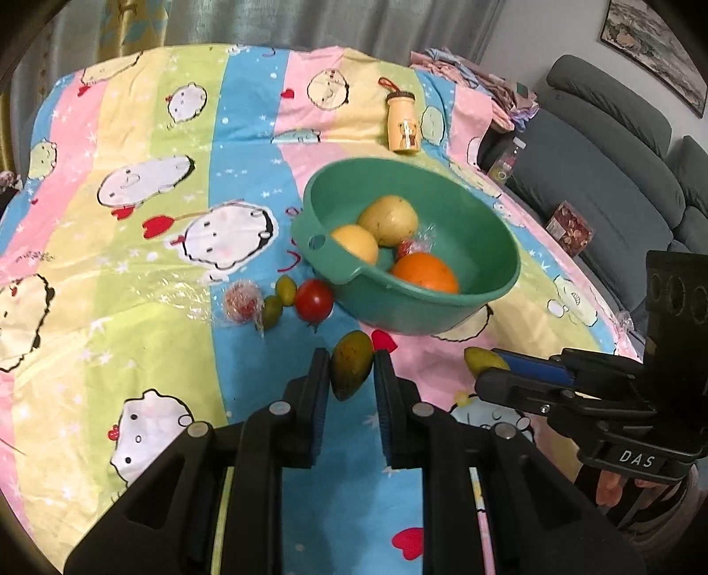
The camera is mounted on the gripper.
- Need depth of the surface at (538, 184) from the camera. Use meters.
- 0.617 m
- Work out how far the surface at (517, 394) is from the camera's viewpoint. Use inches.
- 4.1 in
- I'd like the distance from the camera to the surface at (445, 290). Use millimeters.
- 208 mm
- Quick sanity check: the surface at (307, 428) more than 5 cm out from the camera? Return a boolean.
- true
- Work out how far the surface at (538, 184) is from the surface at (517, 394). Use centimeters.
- 77.3 cm
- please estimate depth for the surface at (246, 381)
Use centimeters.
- 17.1 cm
